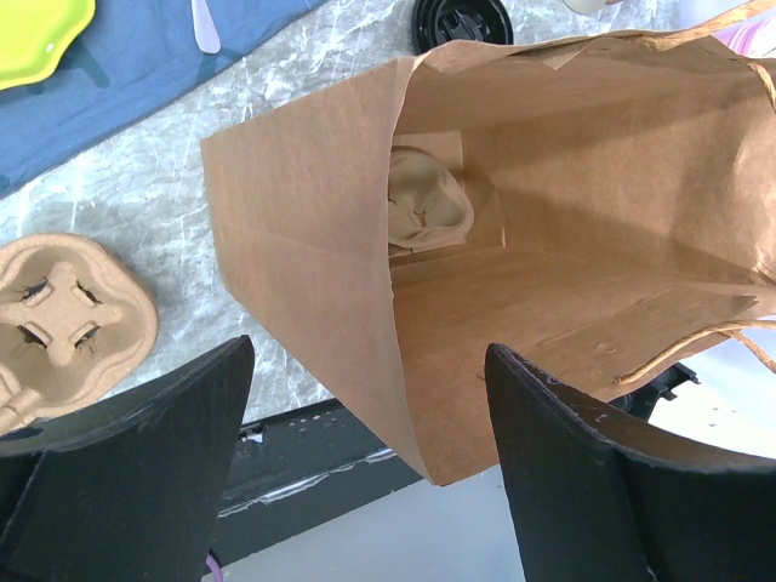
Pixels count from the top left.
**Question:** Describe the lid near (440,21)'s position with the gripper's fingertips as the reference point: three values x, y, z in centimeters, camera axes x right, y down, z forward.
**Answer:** (5.6, -26.8, 28.3)

